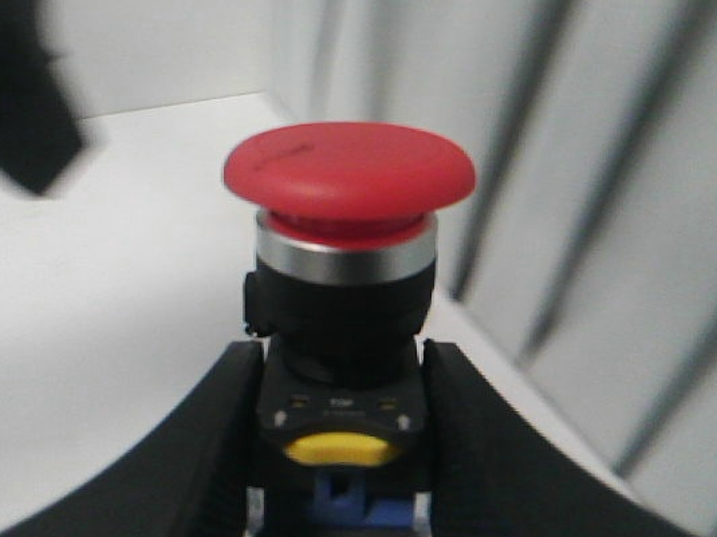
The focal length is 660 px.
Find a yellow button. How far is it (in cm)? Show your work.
Position in the image: (331, 447)
Edges: (286, 448), (398, 450)
Size in the image = √((398 − 286)² + (450 − 448)²) = 112 px
Physical size ≈ 1.4 cm
Depth = focal length × physical size ÷ size in the image = 660 × 1.4 ÷ 112 = 8.2 cm
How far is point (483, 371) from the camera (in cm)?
61.1
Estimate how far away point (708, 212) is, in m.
0.405
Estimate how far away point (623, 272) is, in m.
0.483
